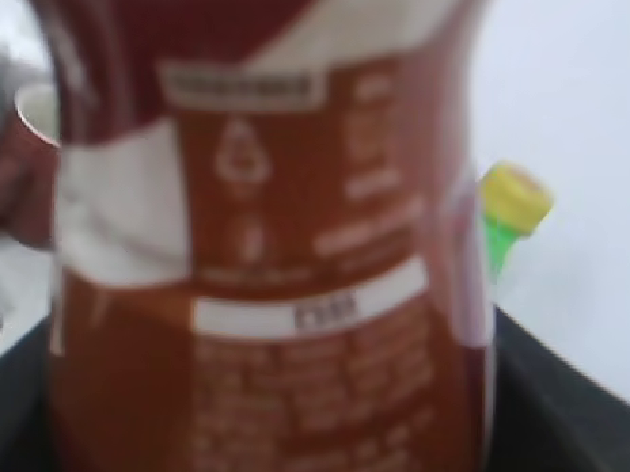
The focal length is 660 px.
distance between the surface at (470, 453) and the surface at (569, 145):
47.6 centimetres.
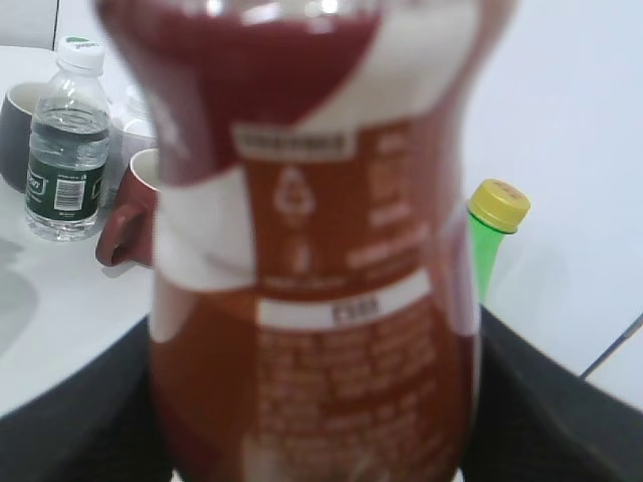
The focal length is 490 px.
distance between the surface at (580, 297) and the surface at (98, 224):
54.4 centimetres.
